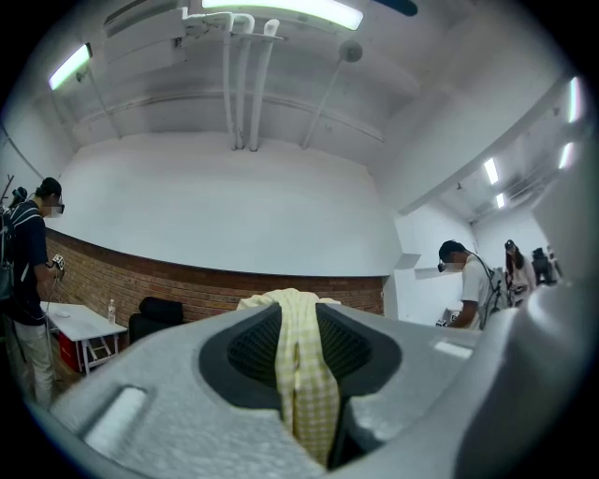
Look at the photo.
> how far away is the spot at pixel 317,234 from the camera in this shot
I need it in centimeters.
Approx. 132.7 centimeters
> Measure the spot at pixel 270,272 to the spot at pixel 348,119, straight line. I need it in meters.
Approx. 2.024 meters
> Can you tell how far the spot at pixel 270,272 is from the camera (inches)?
Approx. 43.4 inches
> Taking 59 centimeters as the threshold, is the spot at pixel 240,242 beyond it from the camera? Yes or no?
Yes
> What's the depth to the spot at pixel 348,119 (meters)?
Approx. 1.437 meters
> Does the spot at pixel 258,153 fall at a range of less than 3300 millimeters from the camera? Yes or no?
Yes
